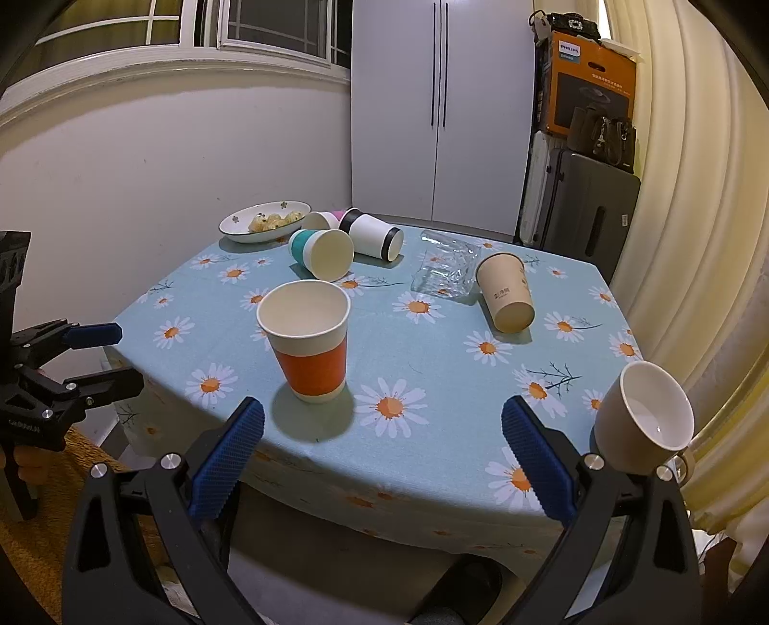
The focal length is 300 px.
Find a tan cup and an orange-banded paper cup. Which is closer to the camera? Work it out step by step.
Tan cup: at (500, 274), depth ≈ 33.4 cm
Orange-banded paper cup: at (303, 315), depth ≈ 24.8 cm
Depths: 24.8 < 33.4
Answer: orange-banded paper cup
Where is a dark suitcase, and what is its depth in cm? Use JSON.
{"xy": [589, 200], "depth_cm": 86.7}
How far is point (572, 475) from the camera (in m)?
0.060
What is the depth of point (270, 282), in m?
0.421
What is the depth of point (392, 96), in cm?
127.2
